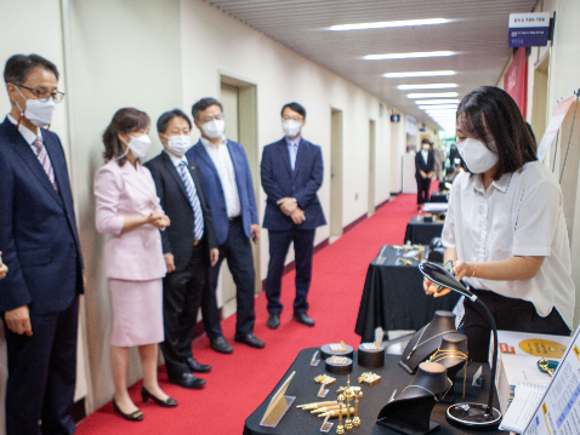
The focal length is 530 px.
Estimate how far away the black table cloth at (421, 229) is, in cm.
506.2
